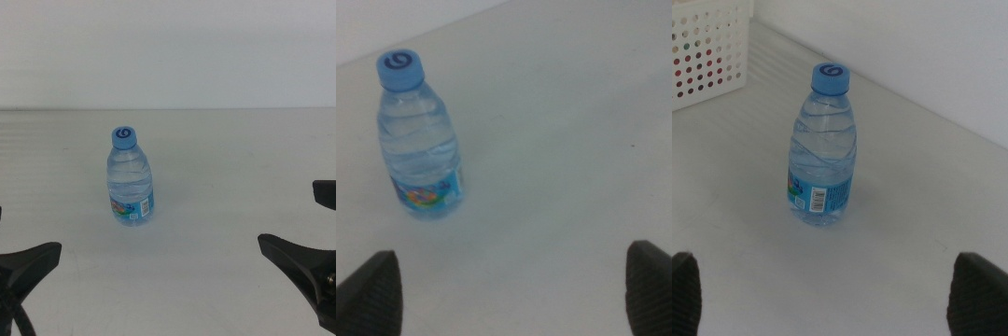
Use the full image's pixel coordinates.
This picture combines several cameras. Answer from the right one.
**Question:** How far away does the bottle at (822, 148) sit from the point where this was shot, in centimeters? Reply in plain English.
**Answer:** The range from the camera to the bottle at (822, 148) is 37.0 centimeters.

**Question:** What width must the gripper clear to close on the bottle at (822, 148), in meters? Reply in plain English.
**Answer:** A gripper closing on the bottle at (822, 148) needs an opening of about 0.062 meters.

